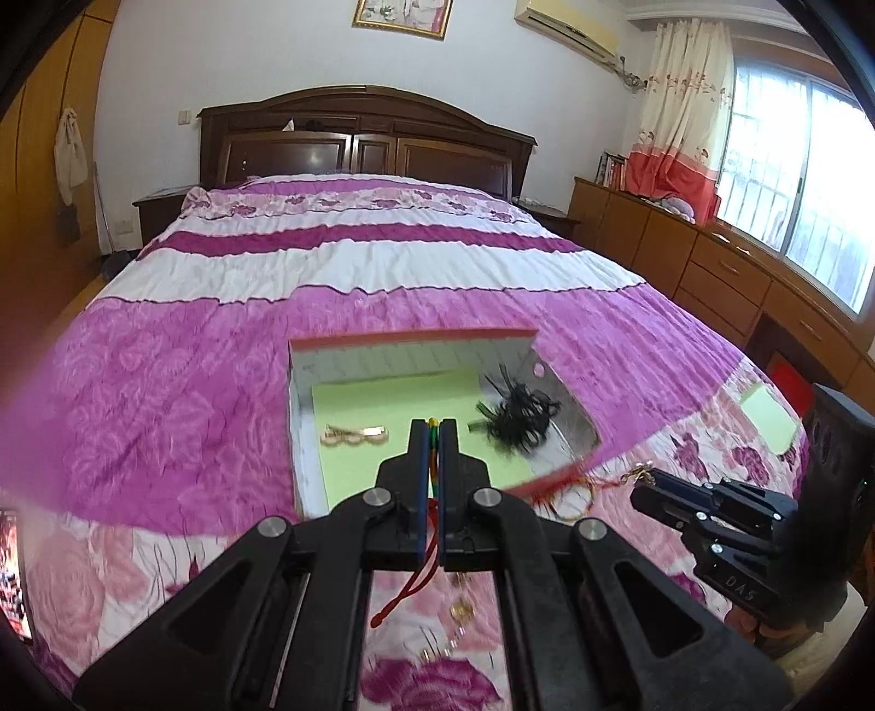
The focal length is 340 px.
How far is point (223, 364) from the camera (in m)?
0.342
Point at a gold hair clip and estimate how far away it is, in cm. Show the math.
Location: (356, 435)
Edge pixels: (320, 435), (388, 435)
Apparent size = 388 − 320 = 68 px
Actual size ≈ 6.6 cm
Distance from the camera = focal length × actual size / apparent size = 340 × 6.6 / 68 = 33.0 cm
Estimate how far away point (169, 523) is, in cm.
18.9
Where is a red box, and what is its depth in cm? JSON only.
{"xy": [416, 334], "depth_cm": 33.0}
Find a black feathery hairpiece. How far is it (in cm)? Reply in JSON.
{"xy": [520, 419], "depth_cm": 32.7}
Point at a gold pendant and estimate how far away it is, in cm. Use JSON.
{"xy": [462, 610], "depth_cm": 19.4}
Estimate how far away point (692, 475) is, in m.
0.310
